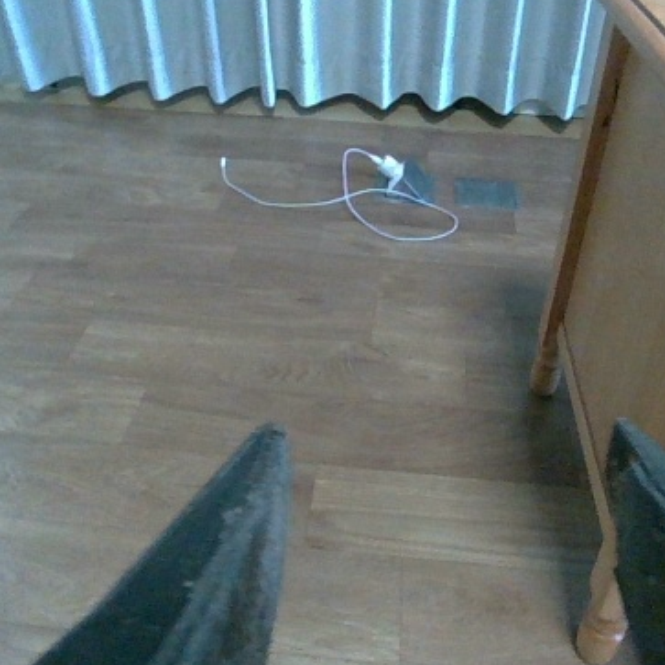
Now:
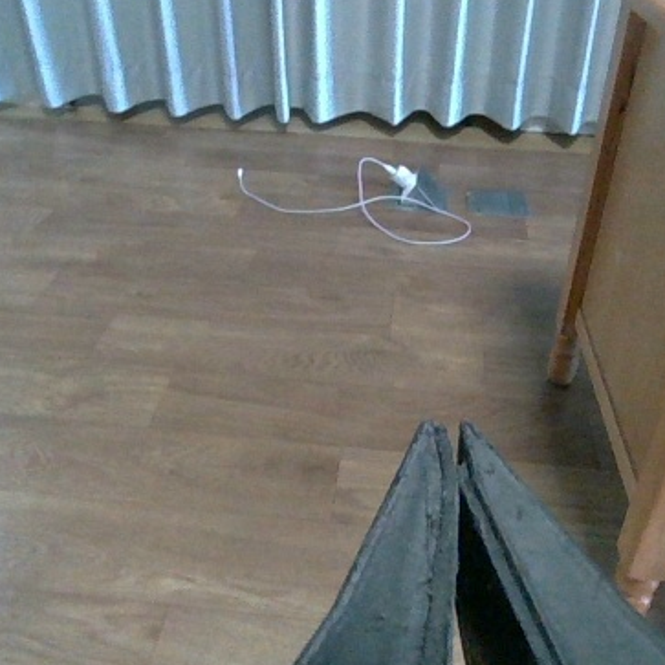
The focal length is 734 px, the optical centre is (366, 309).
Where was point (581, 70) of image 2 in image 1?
[575, 53]
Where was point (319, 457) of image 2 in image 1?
[294, 475]
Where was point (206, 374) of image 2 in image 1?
[182, 385]
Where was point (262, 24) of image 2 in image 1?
[246, 6]
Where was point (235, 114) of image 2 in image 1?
[219, 97]
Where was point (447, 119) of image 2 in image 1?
[437, 103]
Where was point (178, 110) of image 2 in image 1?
[161, 94]
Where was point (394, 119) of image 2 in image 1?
[383, 103]
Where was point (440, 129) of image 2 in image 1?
[430, 112]
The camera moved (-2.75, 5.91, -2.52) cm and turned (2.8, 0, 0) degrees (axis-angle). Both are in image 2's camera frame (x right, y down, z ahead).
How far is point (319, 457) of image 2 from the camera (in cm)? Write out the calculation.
In image 1: (294, 475)
Lens distortion: small
Corrected for the turn = (294, 475) rotated by (-2.8, 0, 0) degrees = (293, 513)
Disparity in y = 513 − 457 = 56 px
Pixels from centre = 513 − 309 = 204 px
Depth = (focal length × move down − pixels from centre × move ahead) ÷ disparity = (734 × 5.91 − 204 × (-2.52)) ÷ 56 = (4337.94 − (-514.08)) ÷ 56 = 4852.02 ÷ 56 = 86.6 cm
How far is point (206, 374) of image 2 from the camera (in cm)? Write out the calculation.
In image 1: (182, 385)
Lens distortion: small
Corrected for the turn = (182, 385) rotated by (-2.8, 0, 0) degrees = (181, 421)
Disparity in y = 421 − 374 = 47 px
Pixels from centre = 421 − 309 = 112 px
Depth = (focal length × move down − pixels from centre × move ahead) ÷ disparity = (734 × 5.91 − 112 × (-2.52)) ÷ 47 = (4337.94 − (-282.24)) ÷ 47 = 4620.18 ÷ 47 = 98.3 cm
